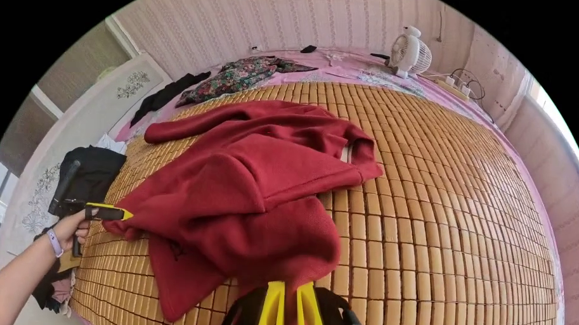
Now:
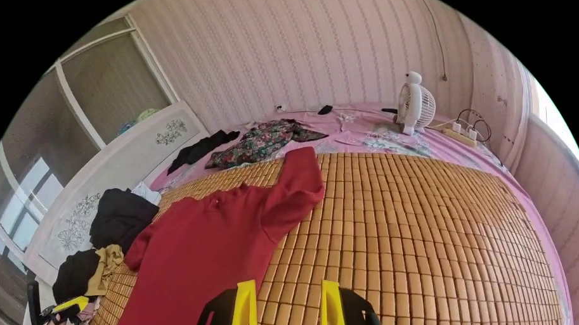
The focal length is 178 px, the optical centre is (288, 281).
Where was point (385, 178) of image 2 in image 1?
[387, 107]
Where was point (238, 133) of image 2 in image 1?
[209, 73]
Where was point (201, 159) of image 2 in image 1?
[169, 102]
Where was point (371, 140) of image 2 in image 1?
[365, 76]
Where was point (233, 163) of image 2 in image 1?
[210, 95]
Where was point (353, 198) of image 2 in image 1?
[358, 120]
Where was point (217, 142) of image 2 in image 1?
[185, 85]
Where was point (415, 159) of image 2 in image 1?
[412, 97]
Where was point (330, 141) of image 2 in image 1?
[320, 73]
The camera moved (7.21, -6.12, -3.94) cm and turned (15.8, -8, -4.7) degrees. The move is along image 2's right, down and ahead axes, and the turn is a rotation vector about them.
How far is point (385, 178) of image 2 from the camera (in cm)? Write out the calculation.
In image 1: (387, 107)
Lens distortion: too large to triangulate
Depth ≈ 38.9 cm
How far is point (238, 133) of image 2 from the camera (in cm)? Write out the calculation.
In image 1: (209, 73)
Lens distortion: too large to triangulate
Depth ≈ 99.8 cm
